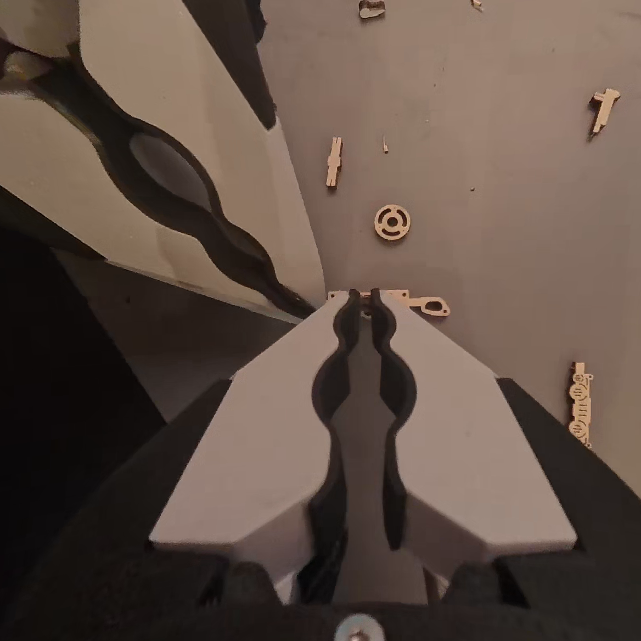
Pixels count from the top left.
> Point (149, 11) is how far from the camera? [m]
Point (149, 11) sits about 0.095 meters away.
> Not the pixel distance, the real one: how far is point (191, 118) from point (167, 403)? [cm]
Roughly 10.3 centimeters.
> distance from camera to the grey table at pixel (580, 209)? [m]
Maybe 0.150 meters.
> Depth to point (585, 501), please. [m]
It's 0.064 meters away.
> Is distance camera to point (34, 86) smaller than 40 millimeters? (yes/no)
no
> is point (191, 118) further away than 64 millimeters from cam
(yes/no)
yes
